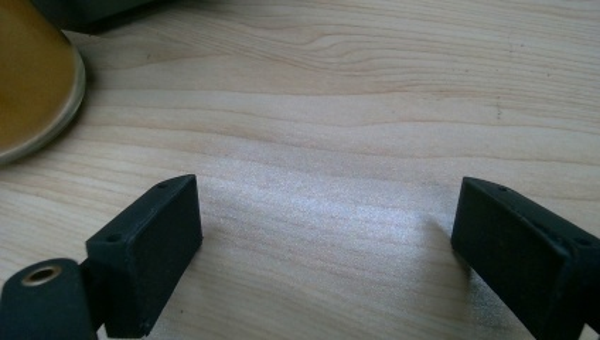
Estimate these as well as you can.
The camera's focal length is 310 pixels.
**The surface at column 532, row 122 is how far from the camera? A rough figure will do.**
8 centimeters.

**The surface at column 370, row 143 is how far from the camera? A rough figure will do.**
8 centimeters.

**The surface at column 92, row 38 is how far from the camera? A rough figure will do.**
10 centimeters.

